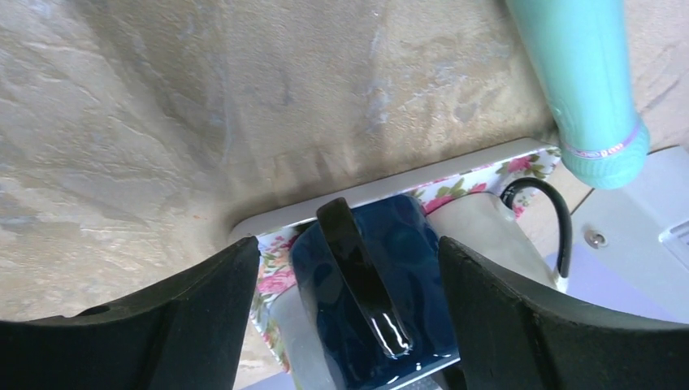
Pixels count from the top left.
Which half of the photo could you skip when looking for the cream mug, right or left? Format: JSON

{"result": "left"}

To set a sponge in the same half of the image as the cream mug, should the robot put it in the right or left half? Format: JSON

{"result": "right"}

